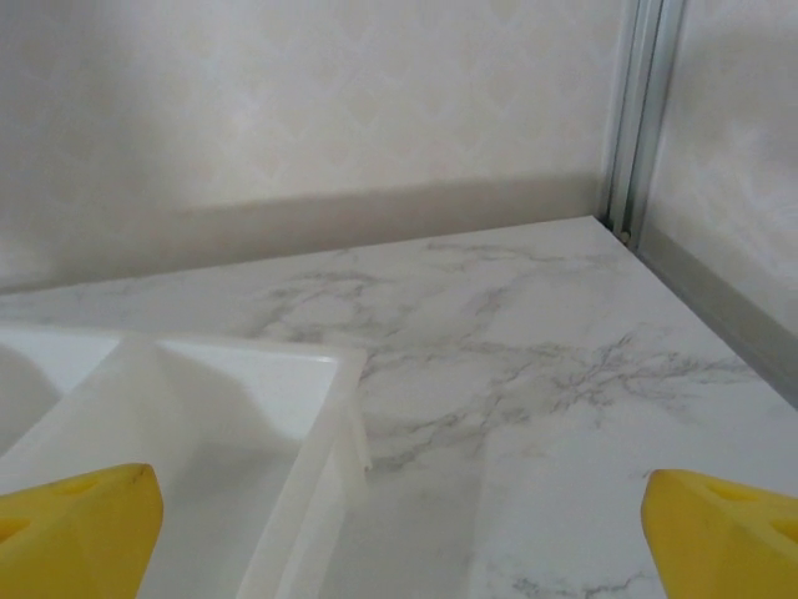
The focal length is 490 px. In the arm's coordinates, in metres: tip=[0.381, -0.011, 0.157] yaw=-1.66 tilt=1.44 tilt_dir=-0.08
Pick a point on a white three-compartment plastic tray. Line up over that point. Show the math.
White three-compartment plastic tray: pixel (247, 427)
Where the gripper would land: below the picture
Gap right in the picture ≈ -0.096 m
Gap up in the picture ≈ 0.128 m
Picture right, in the arm's axes = (cos(yaw), sin(yaw)) = (cos(-1.66), sin(-1.66)) = (-0.089, -0.996)
Picture up, in the arm's axes = (-sin(yaw), cos(yaw)) = (0.996, -0.089)
Move = gap right · picture right + gap up · picture up = -0.096 · (-0.089, -0.996) + 0.128 · (0.996, -0.089) = (0.136, 0.084) m
Target = tip + move = (0.381, -0.011) + (0.136, 0.084) = (0.517, 0.073) m
Distance to move = √(0.136² + 0.084²) = 0.160 m
Lined up to begin with (within 0.02 m)? 0.160 ≥ 0.02, so no
